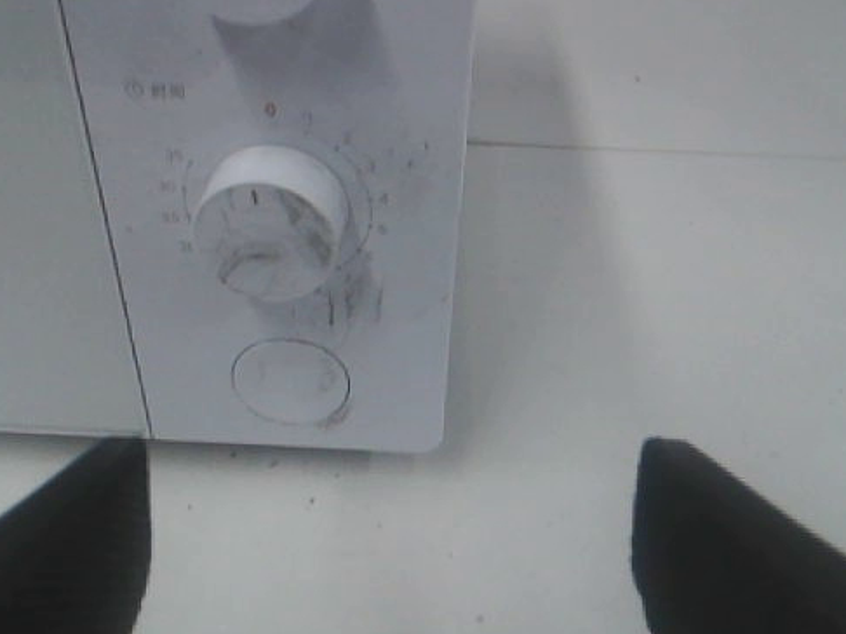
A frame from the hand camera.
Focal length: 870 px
The physical width of the round button @ x=289, y=382 comes out to 3.5 centimetres.
The round button @ x=289, y=382 is at a depth of 26.3 centimetres.
